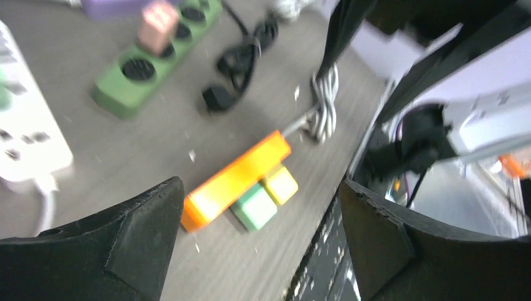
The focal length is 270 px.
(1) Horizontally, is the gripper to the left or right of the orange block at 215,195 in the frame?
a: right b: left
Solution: a
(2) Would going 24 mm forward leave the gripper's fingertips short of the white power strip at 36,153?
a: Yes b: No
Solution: a
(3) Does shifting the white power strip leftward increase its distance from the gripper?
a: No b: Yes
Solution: b
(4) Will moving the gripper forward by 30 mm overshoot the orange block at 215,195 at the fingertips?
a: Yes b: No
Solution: b
